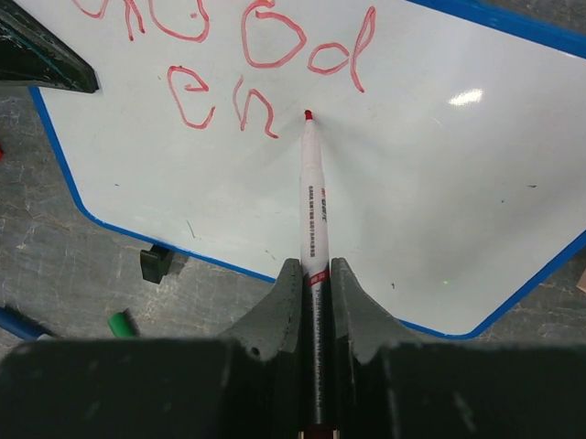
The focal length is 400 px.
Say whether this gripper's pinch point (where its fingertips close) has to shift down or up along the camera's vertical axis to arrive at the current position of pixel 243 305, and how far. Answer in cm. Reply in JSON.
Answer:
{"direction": "down", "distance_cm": 5.1}

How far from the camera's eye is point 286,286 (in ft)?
0.367

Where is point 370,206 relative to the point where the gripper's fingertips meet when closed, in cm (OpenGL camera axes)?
(3.0, 2.5, -5.8)

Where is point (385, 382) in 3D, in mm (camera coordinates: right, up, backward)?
(7, -13, -31)

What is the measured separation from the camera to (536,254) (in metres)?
0.194

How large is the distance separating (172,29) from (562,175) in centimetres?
17.6

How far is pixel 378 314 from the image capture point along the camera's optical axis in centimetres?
9.0

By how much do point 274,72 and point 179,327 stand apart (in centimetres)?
22.8

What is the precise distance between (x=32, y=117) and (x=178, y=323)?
19.9 cm

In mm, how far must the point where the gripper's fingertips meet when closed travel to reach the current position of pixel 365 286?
118

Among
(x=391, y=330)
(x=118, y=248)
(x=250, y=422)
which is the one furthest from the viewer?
(x=118, y=248)

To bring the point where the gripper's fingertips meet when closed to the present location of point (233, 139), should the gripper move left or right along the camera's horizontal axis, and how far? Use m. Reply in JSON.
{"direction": "left", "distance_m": 0.041}

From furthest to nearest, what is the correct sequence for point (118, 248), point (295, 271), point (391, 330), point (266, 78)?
point (118, 248)
point (266, 78)
point (295, 271)
point (391, 330)

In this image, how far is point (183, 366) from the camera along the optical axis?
3.4 cm

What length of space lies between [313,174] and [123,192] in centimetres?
15.9

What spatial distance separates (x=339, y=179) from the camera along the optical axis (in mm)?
201

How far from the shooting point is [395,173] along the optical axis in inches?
7.33

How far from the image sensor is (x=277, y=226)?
0.243 meters

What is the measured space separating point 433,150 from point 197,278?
0.216m

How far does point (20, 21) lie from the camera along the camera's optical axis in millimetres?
186

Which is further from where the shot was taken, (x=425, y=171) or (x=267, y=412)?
(x=425, y=171)

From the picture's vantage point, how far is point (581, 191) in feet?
0.529

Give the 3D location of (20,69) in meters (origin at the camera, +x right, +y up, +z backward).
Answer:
(-0.130, 0.072, -0.199)

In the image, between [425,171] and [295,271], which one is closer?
[295,271]

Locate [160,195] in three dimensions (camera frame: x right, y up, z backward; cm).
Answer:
(-8.2, 1.5, -25.5)

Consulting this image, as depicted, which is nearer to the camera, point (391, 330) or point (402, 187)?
point (391, 330)

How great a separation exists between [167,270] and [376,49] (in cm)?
23.3
